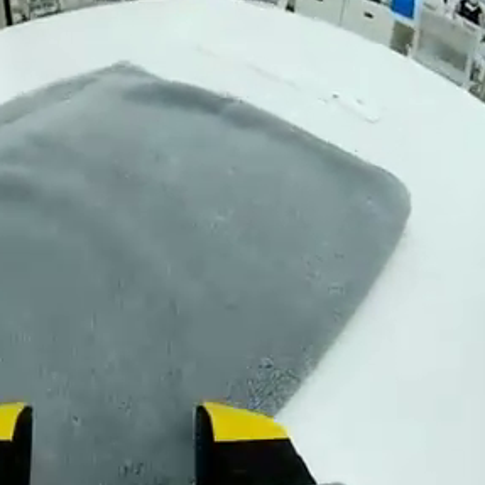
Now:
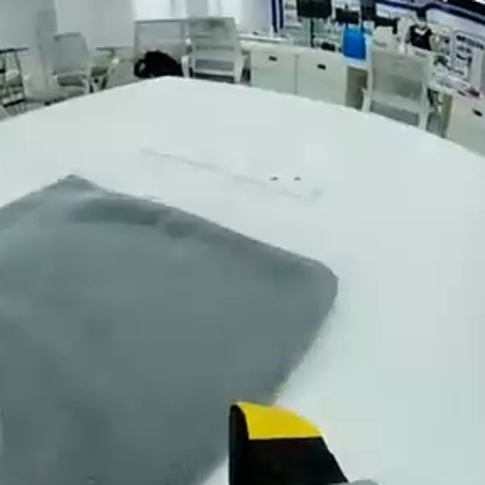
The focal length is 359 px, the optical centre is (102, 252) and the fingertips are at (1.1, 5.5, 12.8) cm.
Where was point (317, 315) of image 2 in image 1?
[393, 227]
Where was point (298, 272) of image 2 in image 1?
[372, 181]
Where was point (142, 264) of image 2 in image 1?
[208, 147]
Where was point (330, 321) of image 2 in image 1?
[405, 240]
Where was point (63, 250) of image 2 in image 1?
[116, 127]
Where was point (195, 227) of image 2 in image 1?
[261, 120]
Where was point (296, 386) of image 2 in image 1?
[371, 303]
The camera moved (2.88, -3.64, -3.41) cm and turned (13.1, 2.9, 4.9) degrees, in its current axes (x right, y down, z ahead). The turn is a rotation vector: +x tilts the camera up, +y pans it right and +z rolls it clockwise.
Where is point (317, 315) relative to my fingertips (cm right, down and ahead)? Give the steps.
Same point in image 1: (393, 227)
Lens distortion: too large to triangulate
Depth by eye ≈ 23.6 cm
Right of the camera ≈ 16.5 cm
Down from the camera ≈ 4.8 cm
From the fingertips = (right, down, depth) − fingertips = (16.5, 4.8, 23.6) − (1.1, 5.5, 12.8) = (15.4, -0.7, 10.8) cm
Would the fingertips close on that exact spot? no
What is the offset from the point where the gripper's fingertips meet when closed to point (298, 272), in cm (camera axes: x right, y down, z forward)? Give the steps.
Same point in image 1: (372, 181)
Lens distortion: too large to triangulate
Depth by eye ≈ 27.7 cm
Right of the camera ≈ 16.9 cm
Down from the camera ≈ 1.8 cm
From the fingertips = (right, down, depth) − fingertips = (16.9, 1.8, 27.7) − (1.1, 5.5, 12.8) = (15.8, -3.7, 14.9) cm
Would the fingertips close on that exact spot? no
